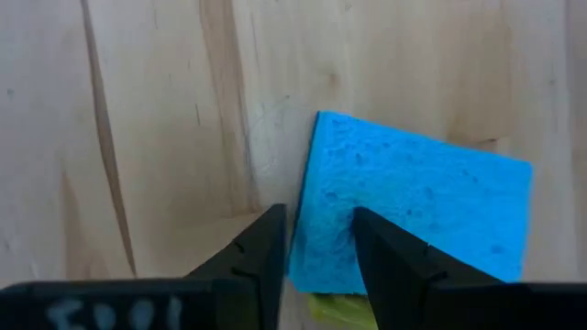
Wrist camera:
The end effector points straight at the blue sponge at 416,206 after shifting 38 millimeters to the right and 1 millimeter up.
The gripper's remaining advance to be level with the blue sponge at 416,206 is 8 millimeters.
